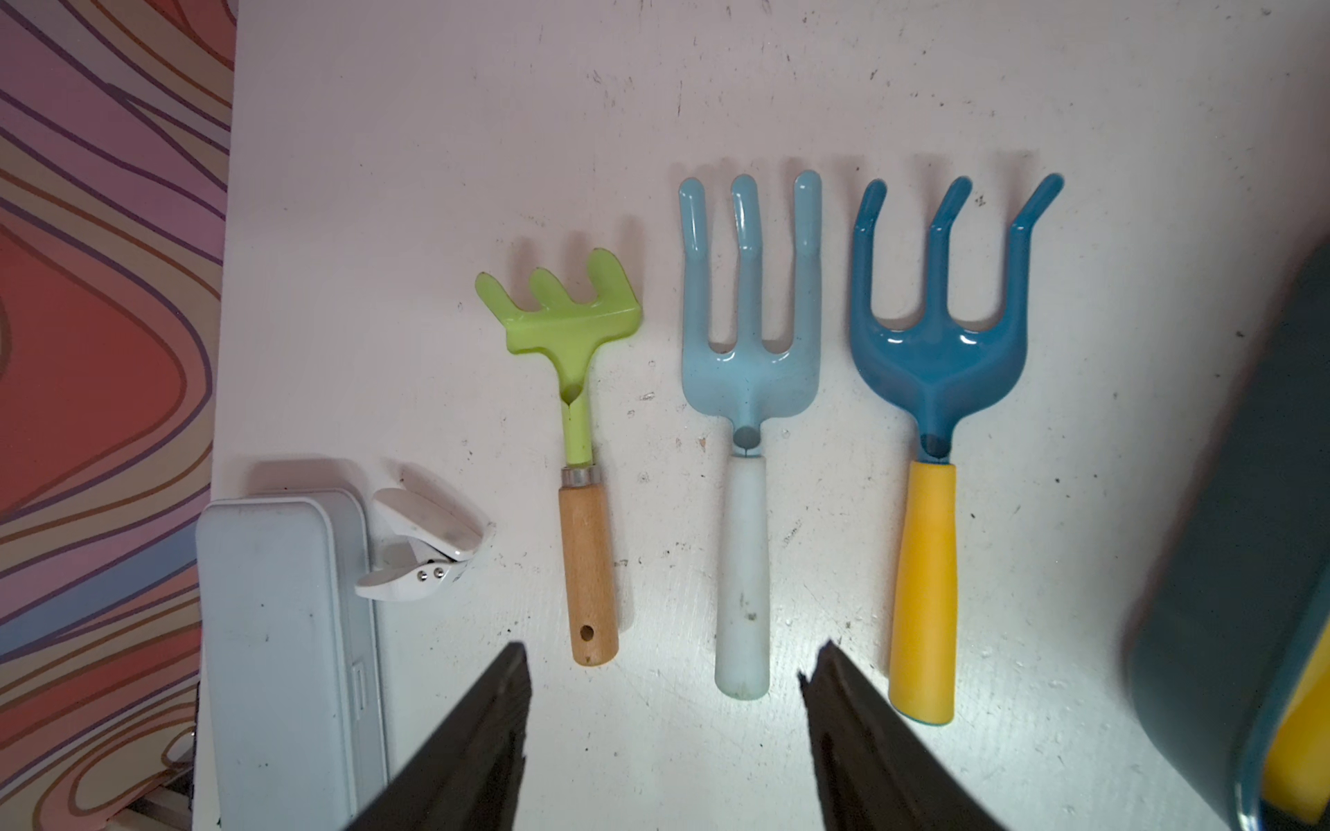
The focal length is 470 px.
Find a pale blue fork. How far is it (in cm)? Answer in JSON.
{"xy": [745, 575], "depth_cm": 20.7}
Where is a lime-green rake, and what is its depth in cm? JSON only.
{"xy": [586, 561], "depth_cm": 22.0}
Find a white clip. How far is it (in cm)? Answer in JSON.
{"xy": [424, 548], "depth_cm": 23.6}
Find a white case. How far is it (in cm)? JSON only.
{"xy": [288, 647], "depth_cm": 24.4}
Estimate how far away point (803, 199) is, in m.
0.206
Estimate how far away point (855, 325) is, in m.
0.209
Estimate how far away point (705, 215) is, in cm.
22.1
